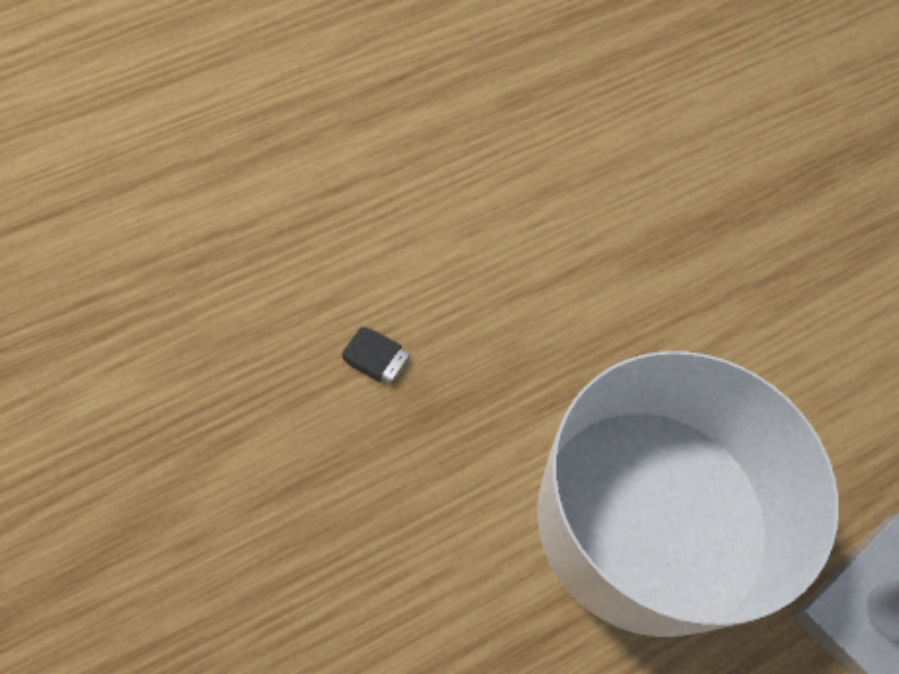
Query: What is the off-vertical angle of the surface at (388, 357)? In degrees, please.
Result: 83
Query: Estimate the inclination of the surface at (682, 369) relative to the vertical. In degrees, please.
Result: 2
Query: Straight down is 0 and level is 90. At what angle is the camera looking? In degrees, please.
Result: 28
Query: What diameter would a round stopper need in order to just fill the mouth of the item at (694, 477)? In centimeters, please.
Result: 14
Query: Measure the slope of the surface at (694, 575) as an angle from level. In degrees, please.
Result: 0
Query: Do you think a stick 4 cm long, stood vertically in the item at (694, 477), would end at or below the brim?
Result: yep
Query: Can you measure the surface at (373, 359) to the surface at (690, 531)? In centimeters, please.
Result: 21
